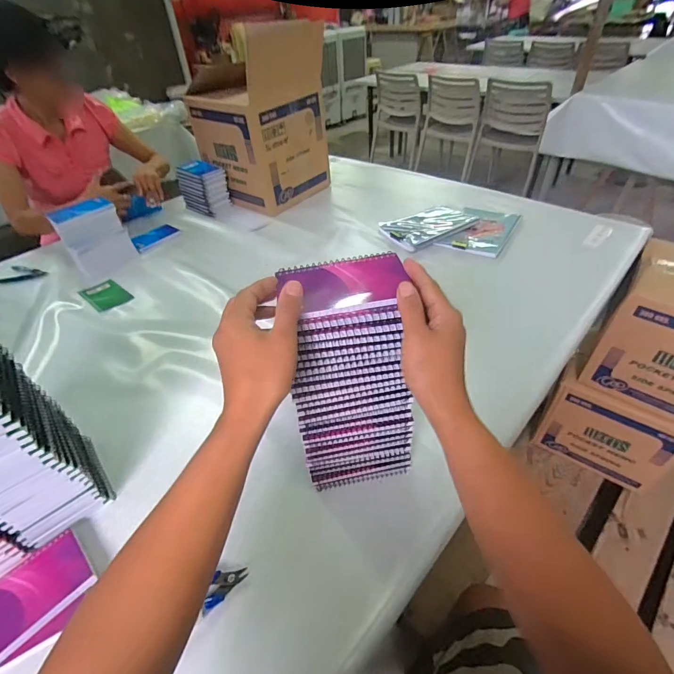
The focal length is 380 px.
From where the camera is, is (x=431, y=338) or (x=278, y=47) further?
(x=278, y=47)

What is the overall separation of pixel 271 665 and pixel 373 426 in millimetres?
261

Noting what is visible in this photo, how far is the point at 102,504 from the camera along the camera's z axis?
487 mm

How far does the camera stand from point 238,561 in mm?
433

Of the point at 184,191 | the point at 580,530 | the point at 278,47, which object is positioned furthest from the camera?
the point at 184,191

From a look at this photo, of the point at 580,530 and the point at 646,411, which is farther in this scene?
the point at 580,530

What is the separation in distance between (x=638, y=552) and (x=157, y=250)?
1.48 meters

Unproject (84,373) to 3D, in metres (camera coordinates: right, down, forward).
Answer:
(-0.461, 0.067, 0.689)

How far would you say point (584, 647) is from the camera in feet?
0.79

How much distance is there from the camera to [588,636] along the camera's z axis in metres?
0.24

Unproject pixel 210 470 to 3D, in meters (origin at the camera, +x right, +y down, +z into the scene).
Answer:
(-0.091, 0.097, 0.273)

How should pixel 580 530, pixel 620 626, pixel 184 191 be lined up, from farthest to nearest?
1. pixel 184 191
2. pixel 580 530
3. pixel 620 626

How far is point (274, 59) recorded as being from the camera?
0.90 metres

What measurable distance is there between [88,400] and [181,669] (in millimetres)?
442

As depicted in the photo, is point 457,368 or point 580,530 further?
point 580,530

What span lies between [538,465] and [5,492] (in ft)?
4.02

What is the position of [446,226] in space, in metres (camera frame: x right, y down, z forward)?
(0.277, -0.282, 0.958)

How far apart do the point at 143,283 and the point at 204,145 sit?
0.51 meters

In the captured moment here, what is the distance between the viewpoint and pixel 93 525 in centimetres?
47.5

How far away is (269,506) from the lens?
0.46 metres

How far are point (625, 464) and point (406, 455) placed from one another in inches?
35.27

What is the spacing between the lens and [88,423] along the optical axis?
1.953ft

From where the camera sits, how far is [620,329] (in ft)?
2.79
